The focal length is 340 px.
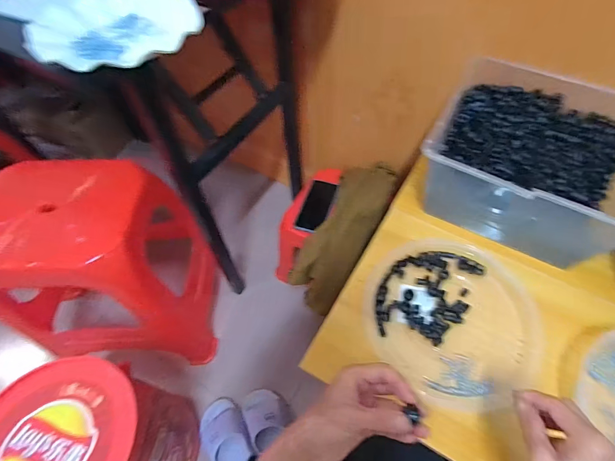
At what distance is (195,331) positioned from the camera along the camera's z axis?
87.0cm

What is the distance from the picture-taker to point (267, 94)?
2.391ft

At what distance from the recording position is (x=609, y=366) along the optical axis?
412mm

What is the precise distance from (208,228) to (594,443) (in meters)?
0.670

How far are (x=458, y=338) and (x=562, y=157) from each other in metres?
0.350

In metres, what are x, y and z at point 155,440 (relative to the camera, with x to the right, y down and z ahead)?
(-0.258, 0.360, 0.599)

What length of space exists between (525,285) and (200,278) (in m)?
0.749

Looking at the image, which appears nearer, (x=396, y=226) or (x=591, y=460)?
(x=591, y=460)

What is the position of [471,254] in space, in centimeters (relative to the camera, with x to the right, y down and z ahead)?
(25.8, 3.8, 50.9)

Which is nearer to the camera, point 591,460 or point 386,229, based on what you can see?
point 591,460

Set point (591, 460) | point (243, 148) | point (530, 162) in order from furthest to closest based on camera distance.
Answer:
1. point (243, 148)
2. point (530, 162)
3. point (591, 460)

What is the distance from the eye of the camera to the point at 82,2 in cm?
45.5

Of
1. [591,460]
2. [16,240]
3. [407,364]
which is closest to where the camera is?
[591,460]

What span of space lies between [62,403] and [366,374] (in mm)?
522

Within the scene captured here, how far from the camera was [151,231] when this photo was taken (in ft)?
2.324

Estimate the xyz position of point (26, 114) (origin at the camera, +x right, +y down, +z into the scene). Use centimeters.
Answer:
(-102.0, -42.5, 130.5)

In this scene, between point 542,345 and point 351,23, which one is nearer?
point 542,345

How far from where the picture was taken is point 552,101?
550 mm

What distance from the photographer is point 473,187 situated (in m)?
0.502

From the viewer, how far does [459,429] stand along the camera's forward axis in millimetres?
386

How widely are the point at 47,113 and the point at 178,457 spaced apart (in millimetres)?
1355

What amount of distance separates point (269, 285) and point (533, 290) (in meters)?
0.748

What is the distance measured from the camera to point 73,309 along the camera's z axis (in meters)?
0.977
